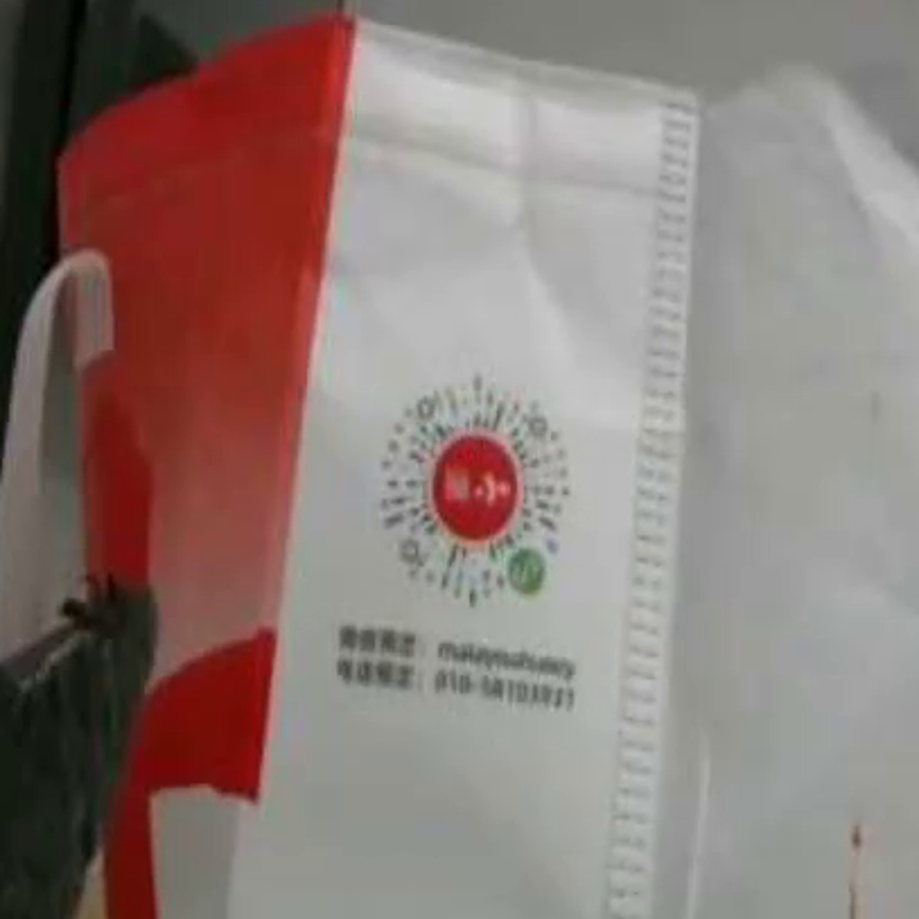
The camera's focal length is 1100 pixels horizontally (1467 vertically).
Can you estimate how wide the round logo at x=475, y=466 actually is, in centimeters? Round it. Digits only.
5

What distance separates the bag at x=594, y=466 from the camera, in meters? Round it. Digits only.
0.28

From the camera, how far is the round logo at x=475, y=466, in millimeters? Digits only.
276

